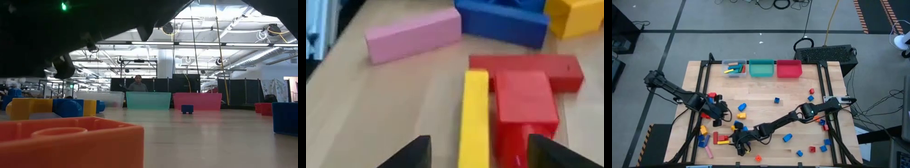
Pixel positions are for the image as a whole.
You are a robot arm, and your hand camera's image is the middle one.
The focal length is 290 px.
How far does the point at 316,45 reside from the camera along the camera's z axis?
0.750ft

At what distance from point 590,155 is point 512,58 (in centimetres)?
7.5

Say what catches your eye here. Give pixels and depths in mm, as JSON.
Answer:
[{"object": "blue block", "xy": [508, 4], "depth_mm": 247}, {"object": "yellow bar", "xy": [474, 135], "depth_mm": 140}, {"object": "pink bar", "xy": [414, 32], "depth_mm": 219}, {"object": "red T-shaped block", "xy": [526, 103], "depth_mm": 148}]

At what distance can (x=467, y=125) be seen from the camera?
14.4 cm

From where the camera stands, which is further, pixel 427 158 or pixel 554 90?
pixel 554 90

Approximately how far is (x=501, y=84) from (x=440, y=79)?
2.30 inches

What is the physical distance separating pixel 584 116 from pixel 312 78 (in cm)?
18.3

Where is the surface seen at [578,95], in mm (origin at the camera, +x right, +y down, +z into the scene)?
(80, 8, 192)

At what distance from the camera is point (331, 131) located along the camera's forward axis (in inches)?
6.82

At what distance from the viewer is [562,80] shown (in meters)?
0.189

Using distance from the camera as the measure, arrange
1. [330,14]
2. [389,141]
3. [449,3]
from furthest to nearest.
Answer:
[449,3] > [330,14] > [389,141]

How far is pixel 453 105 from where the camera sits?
0.189 m

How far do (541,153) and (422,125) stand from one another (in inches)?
3.79

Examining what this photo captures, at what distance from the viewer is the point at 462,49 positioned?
0.229 meters

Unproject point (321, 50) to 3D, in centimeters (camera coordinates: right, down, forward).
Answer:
(-10.3, -2.6, 22.7)

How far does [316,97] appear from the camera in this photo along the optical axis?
0.634 ft

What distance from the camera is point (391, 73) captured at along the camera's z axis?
20.9 centimetres
